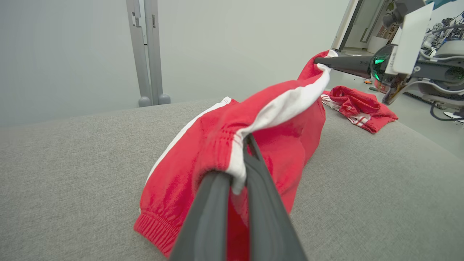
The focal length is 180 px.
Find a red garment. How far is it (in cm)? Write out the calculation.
Pixel: (356, 104)
Endpoints: (333, 88), (386, 125)
Size in the image = sqrt((386 - 333)^2 + (125 - 88)^2) = 65 px
Real size ≈ 15.4 cm
Distance = focal length * real size / size in the image = 180 * 15.4 / 65 = 42.6 cm
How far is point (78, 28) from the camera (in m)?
0.45
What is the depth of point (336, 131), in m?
0.36
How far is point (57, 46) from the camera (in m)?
0.44
